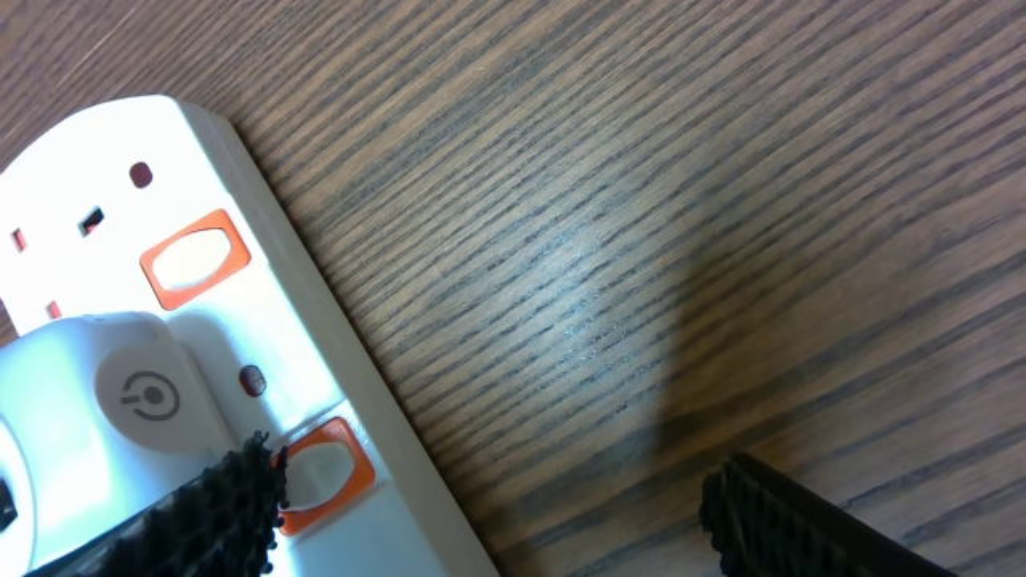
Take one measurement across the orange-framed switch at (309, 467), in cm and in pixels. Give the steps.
True size ≈ 1.7 cm
Endpoints: (294, 443), (336, 512)
Apparent size = √((336 - 294)² + (512 - 443)²) = 81 px
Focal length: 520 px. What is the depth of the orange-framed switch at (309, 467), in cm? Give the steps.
Distance from the camera = focal length × true size / apparent size = 520 × 1.7 / 81 = 10.9 cm
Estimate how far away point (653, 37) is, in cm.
11.4
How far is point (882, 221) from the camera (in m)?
0.102
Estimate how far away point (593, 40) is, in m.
0.118
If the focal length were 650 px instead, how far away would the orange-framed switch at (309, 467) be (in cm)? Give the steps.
Distance from the camera = focal length × true size / apparent size = 650 × 1.7 / 81 = 13.6 cm
